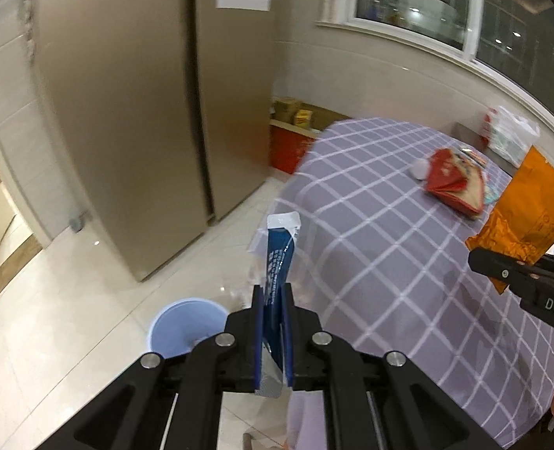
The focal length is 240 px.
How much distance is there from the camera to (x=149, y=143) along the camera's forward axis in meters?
0.627

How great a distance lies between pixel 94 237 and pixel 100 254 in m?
0.143

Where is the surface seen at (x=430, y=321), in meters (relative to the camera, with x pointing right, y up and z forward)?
(0.111, -0.068, 0.136)

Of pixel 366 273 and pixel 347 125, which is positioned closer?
pixel 366 273

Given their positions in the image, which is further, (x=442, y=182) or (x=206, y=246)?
(x=206, y=246)

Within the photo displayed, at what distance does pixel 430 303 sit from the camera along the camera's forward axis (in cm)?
14.6

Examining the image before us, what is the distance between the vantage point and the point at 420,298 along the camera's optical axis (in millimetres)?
150

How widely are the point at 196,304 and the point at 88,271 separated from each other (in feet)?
2.390

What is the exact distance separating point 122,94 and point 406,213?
0.677 metres

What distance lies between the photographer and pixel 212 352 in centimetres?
6.6

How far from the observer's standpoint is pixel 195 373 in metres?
0.056

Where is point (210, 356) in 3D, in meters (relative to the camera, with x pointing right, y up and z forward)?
(-0.020, -0.040, 0.064)

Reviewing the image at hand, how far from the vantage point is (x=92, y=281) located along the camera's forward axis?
843 mm

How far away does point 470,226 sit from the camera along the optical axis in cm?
21.3

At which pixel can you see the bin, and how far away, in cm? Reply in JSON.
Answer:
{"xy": [185, 326], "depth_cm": 65.3}

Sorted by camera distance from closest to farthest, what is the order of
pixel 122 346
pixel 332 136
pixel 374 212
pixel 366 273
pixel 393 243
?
pixel 366 273 < pixel 393 243 < pixel 374 212 < pixel 332 136 < pixel 122 346

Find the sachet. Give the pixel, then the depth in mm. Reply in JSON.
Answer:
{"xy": [279, 260], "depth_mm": 126}

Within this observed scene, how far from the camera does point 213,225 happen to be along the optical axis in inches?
44.59

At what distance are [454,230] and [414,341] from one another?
0.475ft
